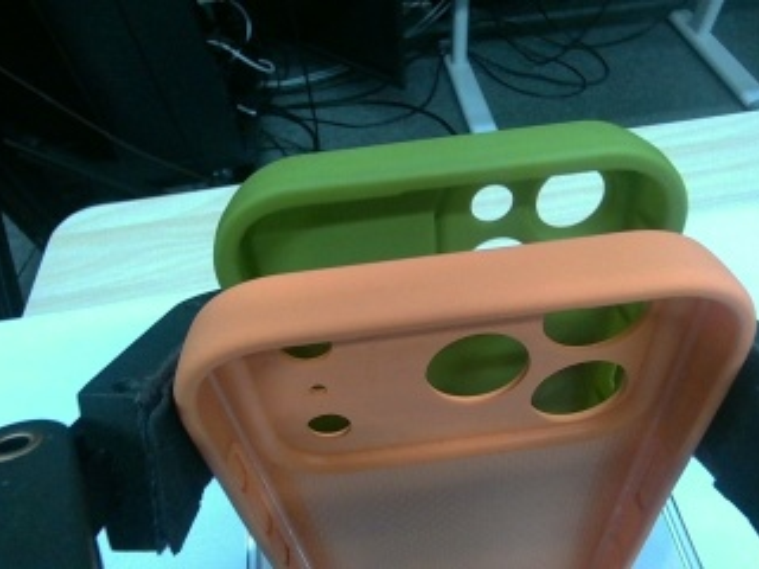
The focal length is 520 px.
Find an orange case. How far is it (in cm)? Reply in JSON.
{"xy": [432, 427], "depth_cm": 8.3}
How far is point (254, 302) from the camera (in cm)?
6.4
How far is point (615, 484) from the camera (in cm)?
9.5
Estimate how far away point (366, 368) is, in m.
0.073
